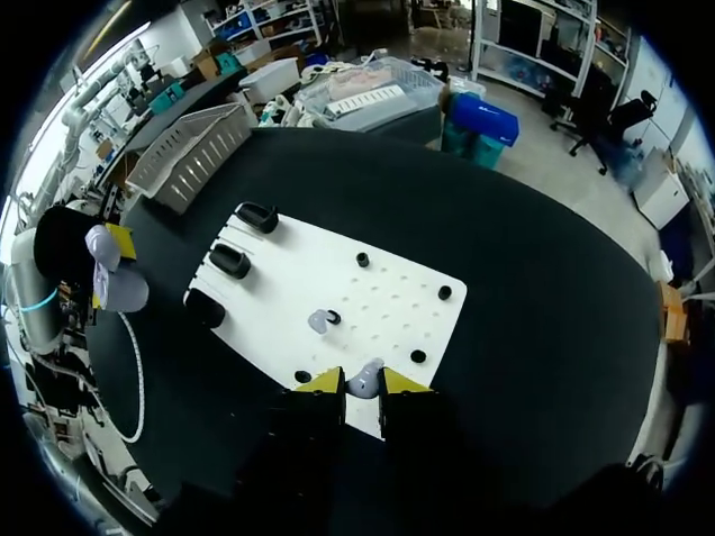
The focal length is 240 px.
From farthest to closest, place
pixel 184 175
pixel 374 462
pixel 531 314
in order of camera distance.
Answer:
pixel 184 175
pixel 531 314
pixel 374 462

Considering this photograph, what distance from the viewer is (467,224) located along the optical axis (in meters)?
0.234

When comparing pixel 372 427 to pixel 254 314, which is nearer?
pixel 372 427

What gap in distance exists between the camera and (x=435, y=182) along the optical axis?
0.264m

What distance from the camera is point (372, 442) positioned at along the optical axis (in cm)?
16.5

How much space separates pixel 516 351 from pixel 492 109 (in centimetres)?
120.3

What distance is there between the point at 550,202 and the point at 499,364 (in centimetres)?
22.6

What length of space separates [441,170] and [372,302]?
0.192m

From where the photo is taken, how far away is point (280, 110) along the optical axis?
75.0 centimetres

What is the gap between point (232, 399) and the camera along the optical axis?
198 millimetres

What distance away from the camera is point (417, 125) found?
0.568 meters

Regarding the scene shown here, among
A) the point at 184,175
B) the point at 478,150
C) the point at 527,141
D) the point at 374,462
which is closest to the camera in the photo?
the point at 374,462

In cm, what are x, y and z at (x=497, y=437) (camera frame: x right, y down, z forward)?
(12.6, 15.2, 14.5)

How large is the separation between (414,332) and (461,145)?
1.217 metres

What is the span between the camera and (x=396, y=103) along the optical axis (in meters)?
0.483

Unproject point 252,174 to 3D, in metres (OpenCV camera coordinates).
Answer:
(-0.167, -0.150, 0.331)

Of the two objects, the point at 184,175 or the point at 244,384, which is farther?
the point at 184,175

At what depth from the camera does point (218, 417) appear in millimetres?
191

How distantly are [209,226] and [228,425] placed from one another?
10.67 inches

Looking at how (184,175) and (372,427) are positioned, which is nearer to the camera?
(372,427)

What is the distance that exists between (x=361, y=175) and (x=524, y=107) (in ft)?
8.487

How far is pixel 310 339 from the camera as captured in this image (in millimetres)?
205

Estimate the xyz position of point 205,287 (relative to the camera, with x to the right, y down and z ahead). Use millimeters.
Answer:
(-189, 21, 249)
